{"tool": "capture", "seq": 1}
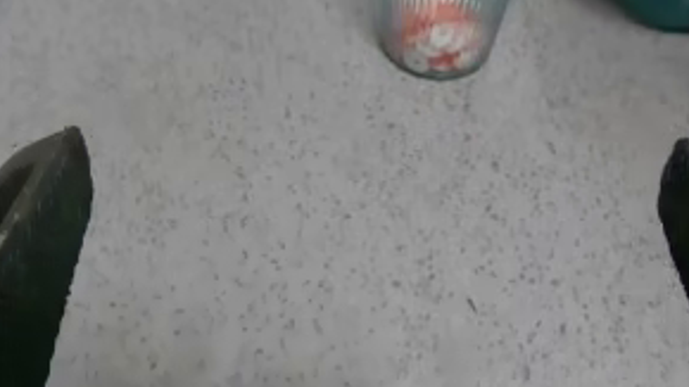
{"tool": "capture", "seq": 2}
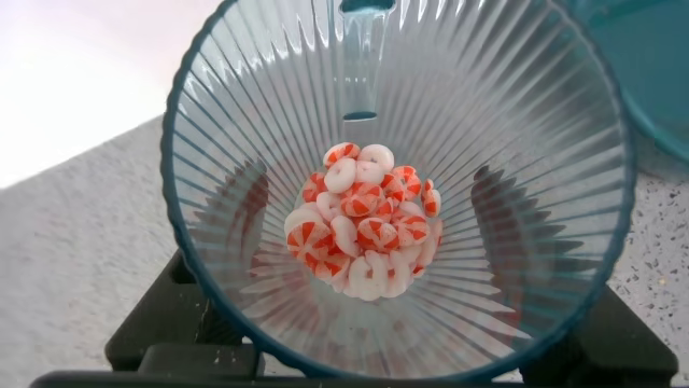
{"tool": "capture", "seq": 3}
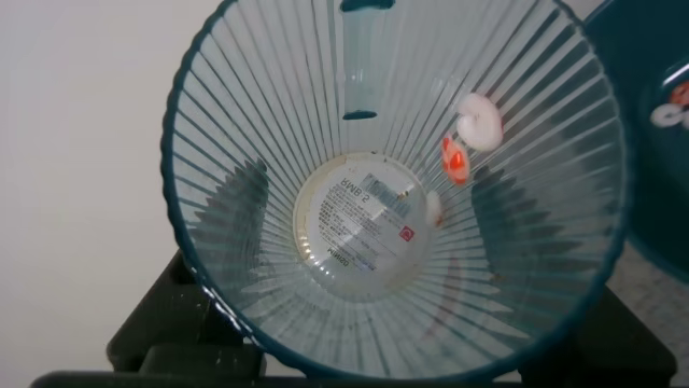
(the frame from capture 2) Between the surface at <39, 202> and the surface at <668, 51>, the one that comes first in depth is the surface at <668, 51>.
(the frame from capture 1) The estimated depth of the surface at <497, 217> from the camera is 41.8 cm.
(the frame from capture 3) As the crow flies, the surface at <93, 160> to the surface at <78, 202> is 4.5 cm.
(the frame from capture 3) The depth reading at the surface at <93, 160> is 33.4 cm.
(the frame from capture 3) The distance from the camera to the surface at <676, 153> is 24.9 cm.
